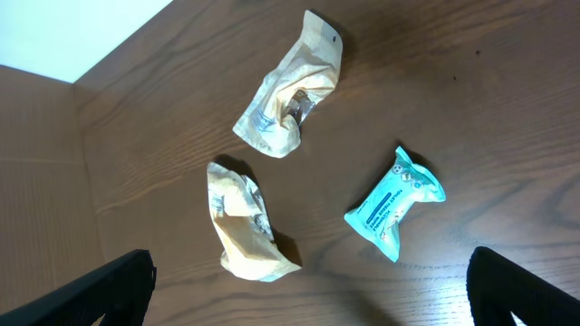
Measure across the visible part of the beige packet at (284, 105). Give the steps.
Real span ~ 20.6 cm
Edges: (257, 149), (333, 29)
Apparent span = sqrt((333 - 257)**2 + (149 - 29)**2) = 142 px
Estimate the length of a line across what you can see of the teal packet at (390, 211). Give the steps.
Real span ~ 11.2 cm
Edges: (367, 240), (425, 169)
Apparent span = sqrt((425 - 367)**2 + (240 - 169)**2) = 92 px
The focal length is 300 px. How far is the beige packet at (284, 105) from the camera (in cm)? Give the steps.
Depth = focal length * real span / apparent span = 300 * 20.6 / 142 = 43.5 cm
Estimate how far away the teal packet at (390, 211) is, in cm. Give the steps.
Depth = focal length * real span / apparent span = 300 * 11.2 / 92 = 36.5 cm
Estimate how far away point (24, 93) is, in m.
0.65
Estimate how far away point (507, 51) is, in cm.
34.6
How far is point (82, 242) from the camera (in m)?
0.64
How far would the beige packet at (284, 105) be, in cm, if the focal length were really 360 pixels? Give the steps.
Depth = focal length * real span / apparent span = 360 * 20.6 / 142 = 52.2 cm
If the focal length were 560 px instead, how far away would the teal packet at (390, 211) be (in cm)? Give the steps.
Depth = focal length * real span / apparent span = 560 * 11.2 / 92 = 68.2 cm
